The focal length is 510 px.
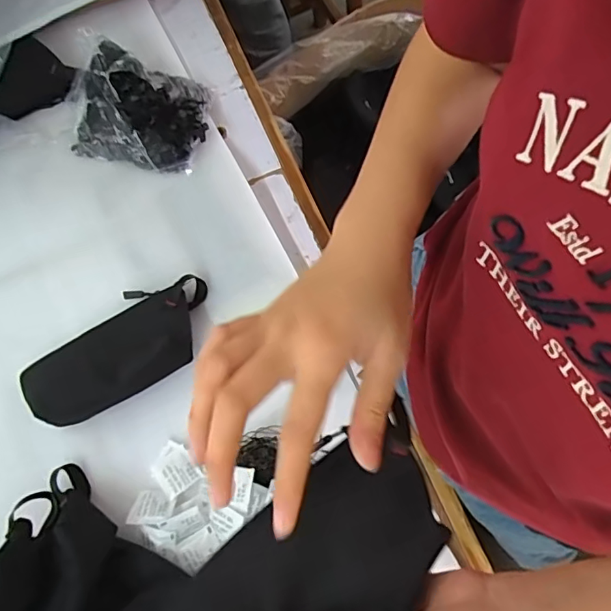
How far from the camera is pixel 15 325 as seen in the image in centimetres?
58.5

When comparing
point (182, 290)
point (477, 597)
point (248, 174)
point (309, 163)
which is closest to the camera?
point (477, 597)

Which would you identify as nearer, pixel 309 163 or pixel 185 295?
pixel 185 295

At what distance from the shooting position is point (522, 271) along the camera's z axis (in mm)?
241

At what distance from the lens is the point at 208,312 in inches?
21.89

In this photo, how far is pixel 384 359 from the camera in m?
0.259

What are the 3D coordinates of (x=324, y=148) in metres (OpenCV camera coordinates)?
(0.033, -0.287, 0.924)

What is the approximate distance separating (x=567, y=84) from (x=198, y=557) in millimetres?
475

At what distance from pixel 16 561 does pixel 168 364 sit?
8.26 inches

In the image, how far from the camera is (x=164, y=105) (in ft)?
1.853

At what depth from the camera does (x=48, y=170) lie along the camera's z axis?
0.598 metres

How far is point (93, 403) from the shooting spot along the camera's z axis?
51.4 centimetres

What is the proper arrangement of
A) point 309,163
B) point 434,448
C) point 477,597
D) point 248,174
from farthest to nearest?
point 309,163 > point 248,174 > point 434,448 > point 477,597

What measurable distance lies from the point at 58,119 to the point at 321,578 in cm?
59.7

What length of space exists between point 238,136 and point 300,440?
48.6 cm

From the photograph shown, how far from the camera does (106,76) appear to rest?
579mm

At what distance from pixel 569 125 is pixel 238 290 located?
40.7cm

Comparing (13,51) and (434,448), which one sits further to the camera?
(13,51)

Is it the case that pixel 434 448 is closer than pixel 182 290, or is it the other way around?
pixel 434 448

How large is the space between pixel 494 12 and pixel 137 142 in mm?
428

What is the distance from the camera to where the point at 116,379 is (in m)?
0.515

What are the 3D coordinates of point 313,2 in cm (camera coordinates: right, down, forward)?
(2.2, -84.8, 141.6)

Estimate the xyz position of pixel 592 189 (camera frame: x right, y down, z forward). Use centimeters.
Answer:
(11.2, -4.6, 20.2)
